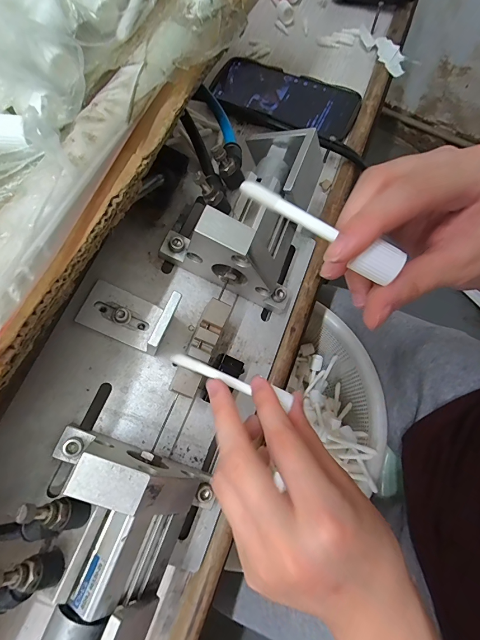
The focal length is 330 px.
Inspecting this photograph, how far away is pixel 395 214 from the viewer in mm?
136

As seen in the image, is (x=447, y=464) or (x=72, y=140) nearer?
(x=72, y=140)

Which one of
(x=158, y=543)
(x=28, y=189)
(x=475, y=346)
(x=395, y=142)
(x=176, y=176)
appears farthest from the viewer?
(x=395, y=142)

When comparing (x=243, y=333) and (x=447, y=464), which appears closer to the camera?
(x=243, y=333)

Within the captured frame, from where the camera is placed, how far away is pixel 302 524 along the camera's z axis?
14.1cm

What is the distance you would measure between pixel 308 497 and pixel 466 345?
37.4 cm

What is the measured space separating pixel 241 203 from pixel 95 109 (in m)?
0.098

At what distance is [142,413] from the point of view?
0.772 feet

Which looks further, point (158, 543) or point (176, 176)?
point (176, 176)

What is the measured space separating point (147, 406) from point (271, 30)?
496 millimetres

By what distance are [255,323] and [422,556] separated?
30.8 centimetres

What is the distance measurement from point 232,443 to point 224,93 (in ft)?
1.279

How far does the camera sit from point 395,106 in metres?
1.265

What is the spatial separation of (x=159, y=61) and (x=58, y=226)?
11.8 cm

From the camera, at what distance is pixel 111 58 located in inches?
8.23

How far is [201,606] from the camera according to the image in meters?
0.227

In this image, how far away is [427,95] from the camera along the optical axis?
3.862 ft

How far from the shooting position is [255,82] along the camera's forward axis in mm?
381

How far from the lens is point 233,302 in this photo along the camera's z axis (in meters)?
0.271

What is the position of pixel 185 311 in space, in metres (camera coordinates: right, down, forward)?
(-0.043, -0.006, 0.258)

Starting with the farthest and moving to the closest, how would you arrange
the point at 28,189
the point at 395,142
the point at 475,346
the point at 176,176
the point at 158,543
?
the point at 395,142 → the point at 475,346 → the point at 176,176 → the point at 158,543 → the point at 28,189

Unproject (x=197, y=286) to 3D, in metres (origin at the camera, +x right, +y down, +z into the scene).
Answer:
(-0.035, -0.027, 0.265)

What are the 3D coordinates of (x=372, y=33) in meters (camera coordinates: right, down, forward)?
(0.169, -0.366, 0.417)
